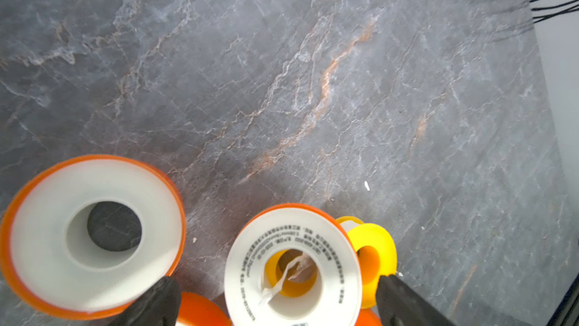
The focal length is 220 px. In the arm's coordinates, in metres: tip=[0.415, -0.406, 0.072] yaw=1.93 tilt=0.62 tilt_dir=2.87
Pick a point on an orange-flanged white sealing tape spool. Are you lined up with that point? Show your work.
Orange-flanged white sealing tape spool: pixel (301, 322)
Going straight down, the gripper lands at: (265, 269)
Gap right in the picture ≈ 0.013 m
Gap up in the picture ≈ -0.021 m
Picture right, in the arm's axes = (cos(yaw), sin(yaw)) = (cos(1.93), sin(1.93)) = (-0.352, 0.936)
Picture up, in the arm's axes = (-sin(yaw), cos(yaw)) = (-0.936, -0.352)
Move = gap right · picture right + gap up · picture up = 0.013 · (-0.352, 0.936) + (-0.021) · (-0.936, -0.352) = (0.015, 0.020) m
New position = tip + move = (0.415, -0.406) + (0.015, 0.020) = (0.430, -0.386) m
Length of the move = √(0.015² + 0.020²) = 0.025 m
Lined up (within 0.02 m)? 0.025 ≥ 0.02, so no
